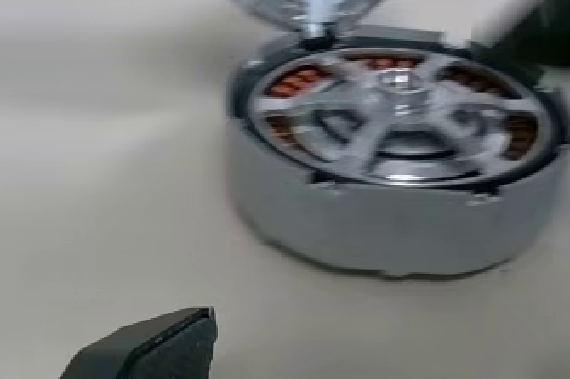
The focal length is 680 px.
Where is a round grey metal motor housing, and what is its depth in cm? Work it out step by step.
Location: (399, 153)
Opposite edges: (230, 152), (569, 152)
Size in the image = 569 - 230 = 339 px
True size: about 8.4 cm
Distance from the camera = focal length * true size / size in the image = 680 * 8.4 / 339 = 16.8 cm
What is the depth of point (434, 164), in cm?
16.7
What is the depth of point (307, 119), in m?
0.179
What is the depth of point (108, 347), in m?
0.079
